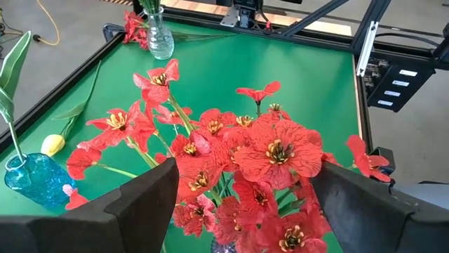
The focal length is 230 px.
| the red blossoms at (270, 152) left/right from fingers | Right: 1.0 centimeters |
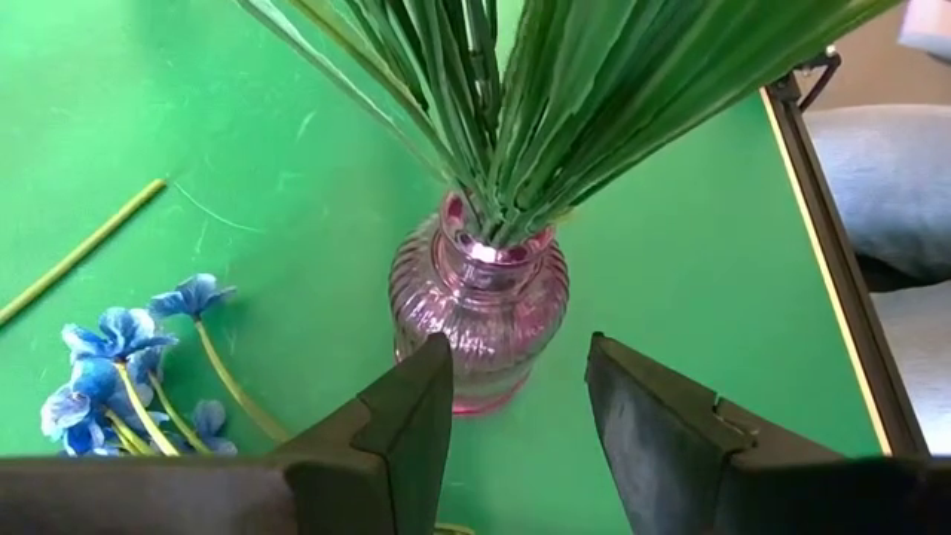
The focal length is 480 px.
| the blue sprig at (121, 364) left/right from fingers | Left: 13.9 centimeters |
